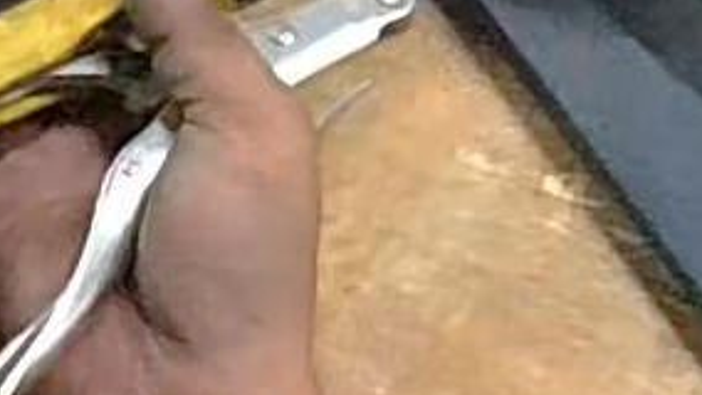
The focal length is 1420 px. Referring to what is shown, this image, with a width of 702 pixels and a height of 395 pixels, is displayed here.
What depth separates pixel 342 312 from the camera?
1.355 feet

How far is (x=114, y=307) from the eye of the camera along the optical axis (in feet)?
1.030

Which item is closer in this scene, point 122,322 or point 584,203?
point 122,322

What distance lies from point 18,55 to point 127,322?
2.73 inches

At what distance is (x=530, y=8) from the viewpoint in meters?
0.465

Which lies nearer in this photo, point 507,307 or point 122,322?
point 122,322

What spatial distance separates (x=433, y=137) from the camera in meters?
0.454

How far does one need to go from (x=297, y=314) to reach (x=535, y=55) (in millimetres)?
167

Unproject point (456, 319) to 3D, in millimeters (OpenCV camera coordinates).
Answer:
(31, 36, 419)

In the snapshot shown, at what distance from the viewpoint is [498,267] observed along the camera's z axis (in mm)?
430

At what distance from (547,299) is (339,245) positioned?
6.3 centimetres

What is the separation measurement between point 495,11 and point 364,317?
115 millimetres

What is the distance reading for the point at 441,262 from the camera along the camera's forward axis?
0.429 meters

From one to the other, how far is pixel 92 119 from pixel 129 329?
2.49 inches

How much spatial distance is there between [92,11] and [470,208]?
15.1 centimetres

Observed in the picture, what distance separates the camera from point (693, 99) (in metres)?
0.450

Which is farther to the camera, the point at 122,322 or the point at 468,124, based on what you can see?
the point at 468,124

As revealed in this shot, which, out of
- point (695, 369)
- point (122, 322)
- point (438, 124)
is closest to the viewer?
point (122, 322)

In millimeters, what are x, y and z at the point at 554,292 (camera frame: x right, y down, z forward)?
(60, 28, 427)

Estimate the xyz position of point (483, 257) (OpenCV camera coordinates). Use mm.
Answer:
(40, 18, 431)

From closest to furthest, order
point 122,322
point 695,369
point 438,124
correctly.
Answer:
point 122,322
point 695,369
point 438,124

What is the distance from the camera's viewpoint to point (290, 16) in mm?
354

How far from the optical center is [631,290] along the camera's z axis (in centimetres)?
42.8
